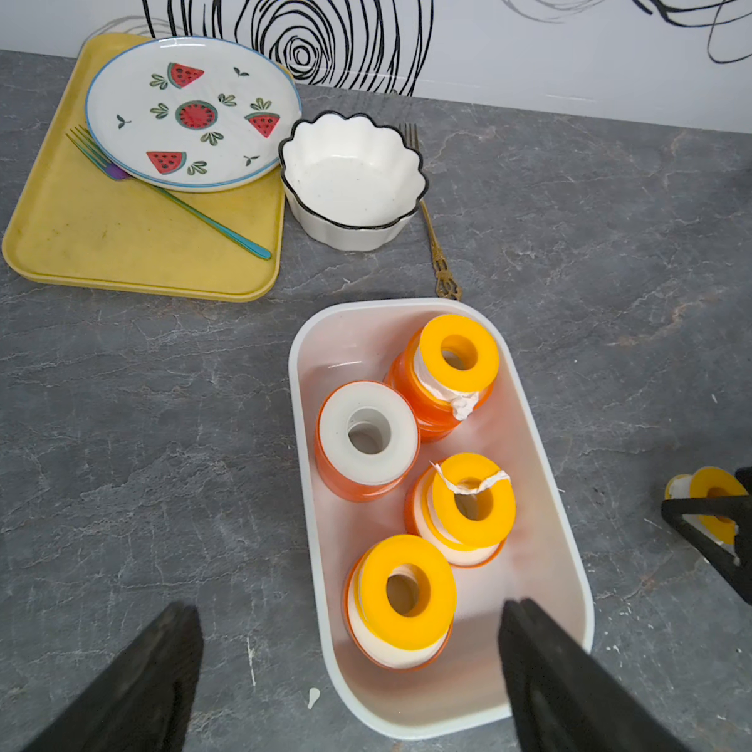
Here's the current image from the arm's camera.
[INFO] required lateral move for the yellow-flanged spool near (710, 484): Right
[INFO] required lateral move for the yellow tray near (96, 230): Left
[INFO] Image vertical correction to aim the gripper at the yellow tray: Up
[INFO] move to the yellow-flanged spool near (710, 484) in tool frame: 29.5 cm to the right, 13.8 cm down, 20.7 cm forward
